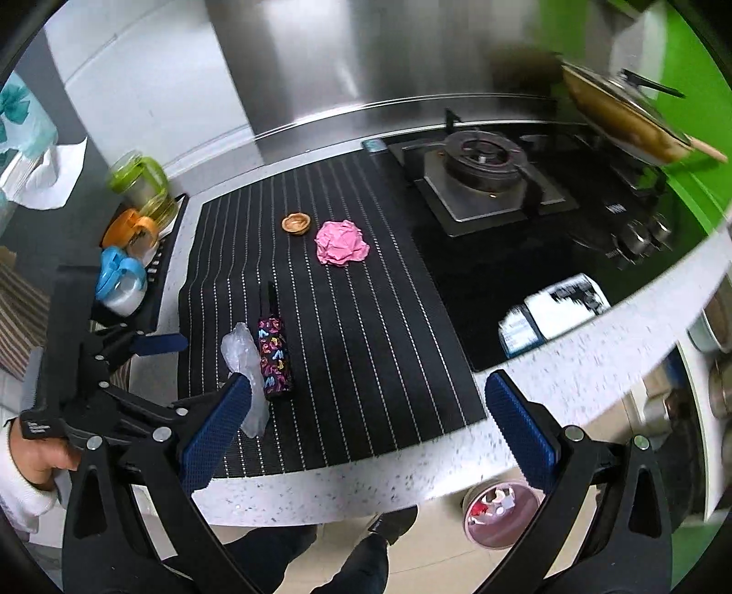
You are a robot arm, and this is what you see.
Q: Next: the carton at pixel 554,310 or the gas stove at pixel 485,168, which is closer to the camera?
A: That's the carton.
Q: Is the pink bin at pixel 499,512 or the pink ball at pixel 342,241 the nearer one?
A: It's the pink ball.
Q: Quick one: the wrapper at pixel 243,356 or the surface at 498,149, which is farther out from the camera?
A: The surface at 498,149 is further away.
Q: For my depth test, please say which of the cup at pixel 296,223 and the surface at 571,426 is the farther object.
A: The cup at pixel 296,223, I'd say.
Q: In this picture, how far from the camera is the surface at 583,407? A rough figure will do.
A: It's about 0.19m away.
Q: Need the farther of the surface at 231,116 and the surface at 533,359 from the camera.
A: That would be the surface at 231,116.
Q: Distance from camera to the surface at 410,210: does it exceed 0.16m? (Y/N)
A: Y
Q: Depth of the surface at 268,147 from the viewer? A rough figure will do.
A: 0.43m from the camera.
